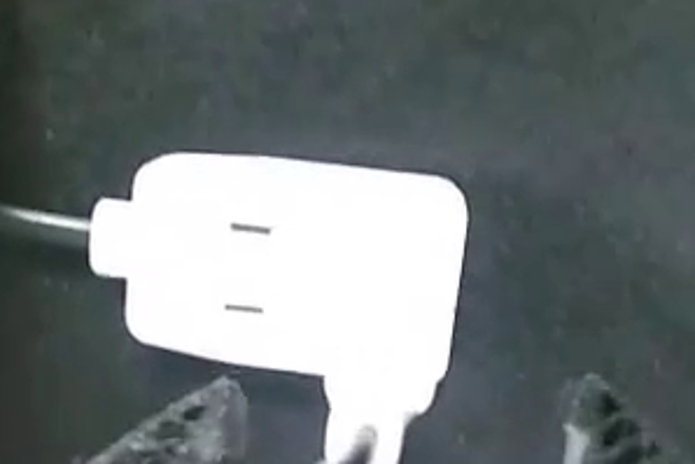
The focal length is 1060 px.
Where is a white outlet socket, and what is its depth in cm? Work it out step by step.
Pixel: (290, 269)
Endpoints: (125, 296), (451, 336)
Size in pixels = sqrt((451 - 125)**2 + (336 - 296)**2) = 328 px
Physical size ~ 5.0 cm
Distance from the camera = focal length * physical size / size in pixels = 1060 * 5.0 / 328 = 16.2 cm
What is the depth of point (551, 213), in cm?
16.6
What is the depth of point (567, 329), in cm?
17.0
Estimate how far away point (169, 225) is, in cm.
15.7
